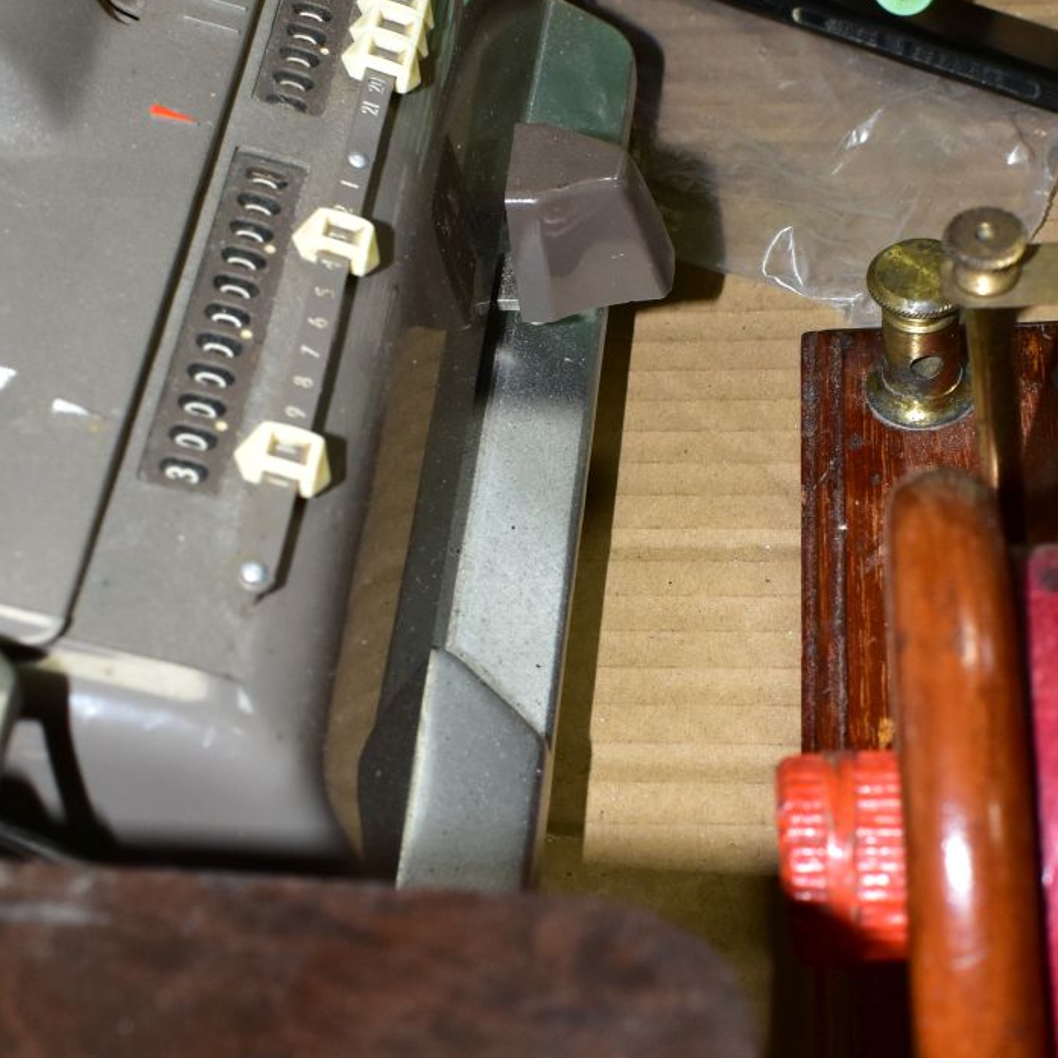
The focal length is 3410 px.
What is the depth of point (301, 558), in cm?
41.0
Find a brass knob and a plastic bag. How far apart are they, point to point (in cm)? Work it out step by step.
Brass knob: pixel (915, 341), depth: about 49.4 cm
Plastic bag: pixel (812, 143), depth: about 59.0 cm
Offset across the image: about 4.0 cm
Depth offset = 59.0 - 49.4 = 9.6 cm
Straight-line distance = sqrt(offset across the image^2 + depth offset^2) = sqrt(4.0^2 + 9.6^2) = 10.4 cm
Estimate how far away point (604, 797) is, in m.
0.513
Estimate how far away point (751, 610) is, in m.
0.532
